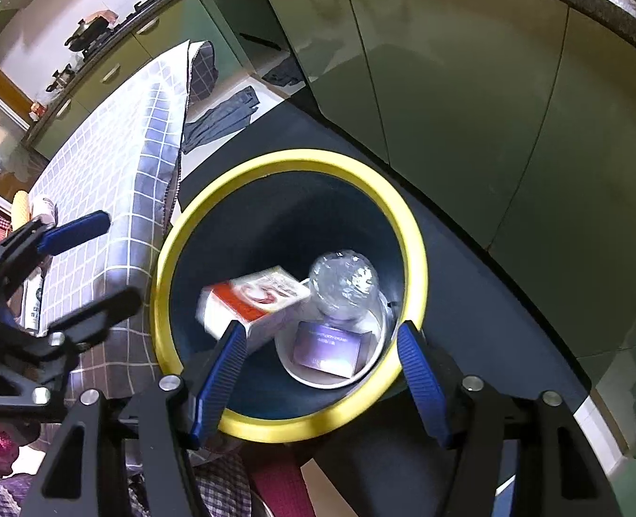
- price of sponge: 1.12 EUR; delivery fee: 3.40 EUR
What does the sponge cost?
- 1.12 EUR
- Is it the spot at pixel x=259, y=54 or the spot at pixel x=388, y=19 that's farther from the camera?
- Probably the spot at pixel x=259, y=54.
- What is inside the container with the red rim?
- The container's rim is yellow, not red, and it holds a small box, a clear plastic item and a white round dish with a purple box.
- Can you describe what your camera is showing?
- My gripper is over a dark round container with a yellow rim holding a few small items, in a kitchen with green cabinets and a checked cloth nearby.
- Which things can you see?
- I can see a yellow-rimmed container, a red and white box, a purple box, a clear plastic item, a white round dish, a checked cloth, green cabinets and gripper fingers with blue pads.
- How far would I have to move to get from the point at x=135, y=171 to the spot at pixel x=145, y=192 in a straight line? Answer in centimeters.
- It's about 3.0 centimeters.
- The spot at pixel x=490, y=73 and the spot at pixel x=516, y=371: which one is nearer to the camera?
- Closer: the spot at pixel x=490, y=73
